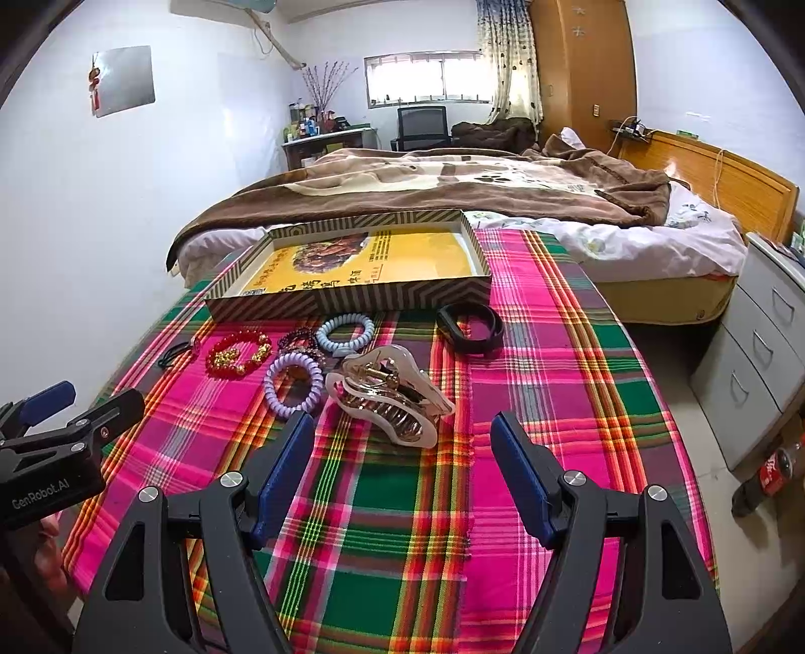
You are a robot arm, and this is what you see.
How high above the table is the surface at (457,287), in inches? 0.9
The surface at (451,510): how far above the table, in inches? 0.0
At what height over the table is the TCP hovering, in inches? 2.7
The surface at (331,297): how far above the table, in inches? 0.9
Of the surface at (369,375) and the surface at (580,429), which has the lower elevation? surface at (580,429)
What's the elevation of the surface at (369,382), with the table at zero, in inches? 1.4
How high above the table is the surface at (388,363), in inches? 1.5
